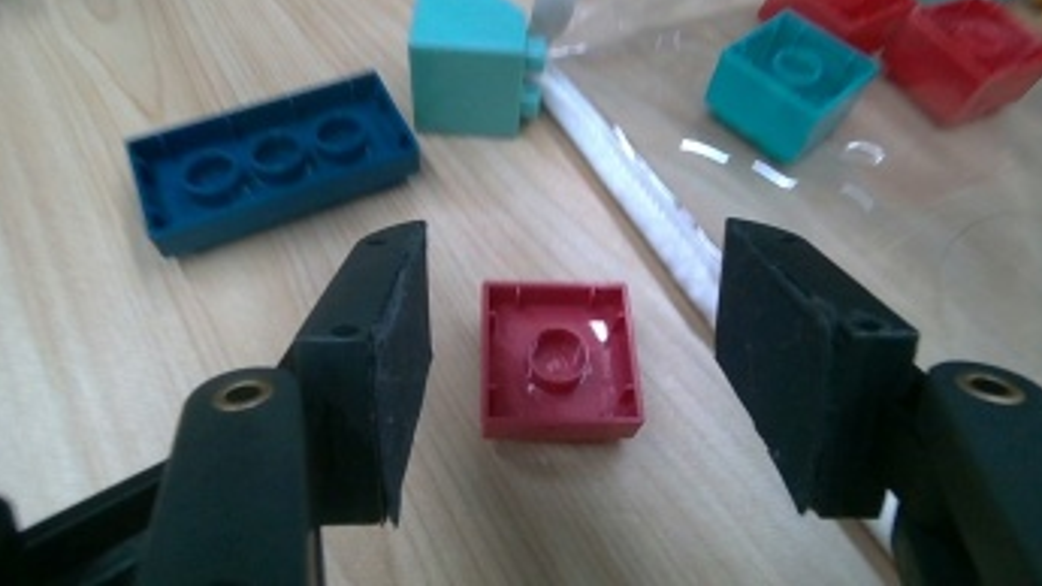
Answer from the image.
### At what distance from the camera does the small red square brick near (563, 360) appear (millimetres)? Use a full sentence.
The small red square brick near (563, 360) has a depth from the camera of 141 millimetres.

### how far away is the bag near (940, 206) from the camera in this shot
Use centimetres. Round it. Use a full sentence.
The depth of the bag near (940, 206) is 18 centimetres.

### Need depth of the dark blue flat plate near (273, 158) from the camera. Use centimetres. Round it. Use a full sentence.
In this image, the depth of the dark blue flat plate near (273, 158) is roughly 17 centimetres.

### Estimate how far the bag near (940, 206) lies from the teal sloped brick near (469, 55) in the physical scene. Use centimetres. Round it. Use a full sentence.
The Euclidean distance from the teal sloped brick near (469, 55) to the bag near (940, 206) measures 14 centimetres.

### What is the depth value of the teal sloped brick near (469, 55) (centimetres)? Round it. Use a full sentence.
From the viewpoint of this photo, the teal sloped brick near (469, 55) is 16 centimetres away.

